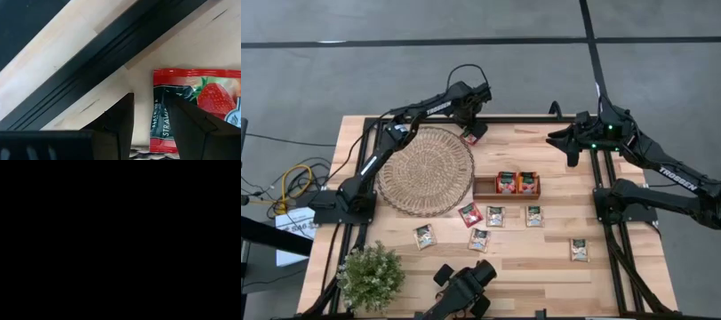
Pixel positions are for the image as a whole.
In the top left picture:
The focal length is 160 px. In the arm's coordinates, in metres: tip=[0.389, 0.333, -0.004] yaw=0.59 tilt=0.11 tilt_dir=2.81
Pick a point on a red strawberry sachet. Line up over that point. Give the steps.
Red strawberry sachet: pixel (216, 107)
Going straight down, the gripper lands at: (151, 100)
Error right in the image ≈ 0.036 m
Error up in the image ≈ 0.002 m
Image right, in the arm's axes = (cos(yaw), sin(yaw)) = (cos(0.59), sin(0.59)) = (0.831, 0.556)
Image up, in the arm's axes = (-sin(yaw), cos(yaw)) = (-0.556, 0.831)
Move = error right * image right + error up * image up = 0.036 * (0.831, 0.556) + 0.002 * (-0.556, 0.831) = (0.029, 0.022) m
Goal = tip + move = (0.389, 0.333) + (0.029, 0.022) = (0.418, 0.355) m
Length of the move = sqrt(0.029^2 + 0.022^2) = 0.036 m
Lined up to begin with (within 0.02 m)? 0.036 >= 0.02, so no
